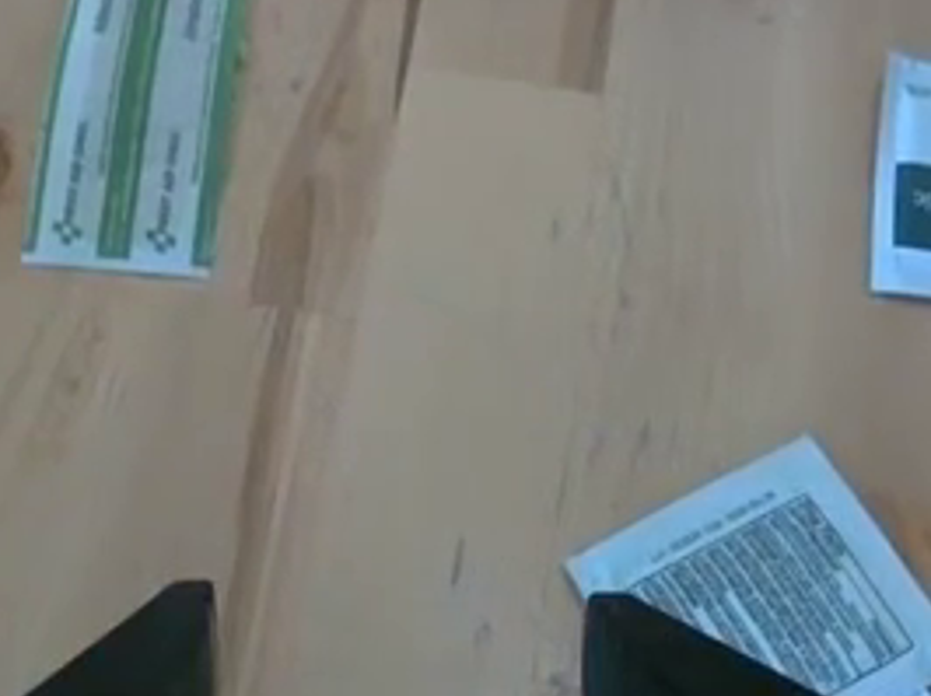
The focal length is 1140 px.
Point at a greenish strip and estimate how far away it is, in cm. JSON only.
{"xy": [141, 47], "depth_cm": 25.2}
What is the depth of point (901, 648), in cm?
20.8
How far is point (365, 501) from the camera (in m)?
0.221
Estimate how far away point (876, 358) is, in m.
0.229
